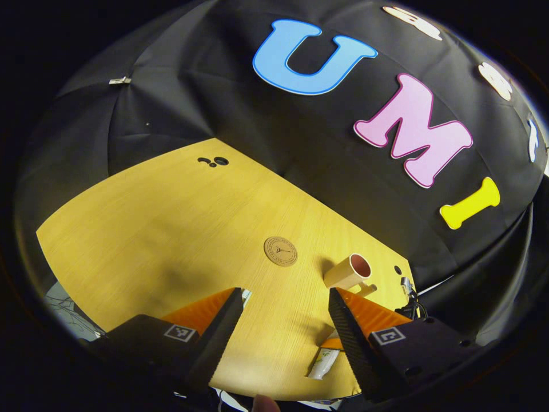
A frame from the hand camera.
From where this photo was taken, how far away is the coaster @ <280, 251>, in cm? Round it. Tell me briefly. The coaster @ <280, 251> lies at roughly 45 centimeters from the camera.
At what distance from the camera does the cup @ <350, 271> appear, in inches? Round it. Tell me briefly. The cup @ <350, 271> lies at roughly 14 inches from the camera.
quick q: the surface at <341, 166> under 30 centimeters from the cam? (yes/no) no
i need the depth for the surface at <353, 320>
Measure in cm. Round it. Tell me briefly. The surface at <353, 320> sits 8 centimeters from the camera.
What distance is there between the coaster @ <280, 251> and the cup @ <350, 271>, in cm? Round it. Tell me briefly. The cup @ <350, 271> lies at a distance from the coaster @ <280, 251> of about 18 centimeters.
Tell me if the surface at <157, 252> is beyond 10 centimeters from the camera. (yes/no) yes
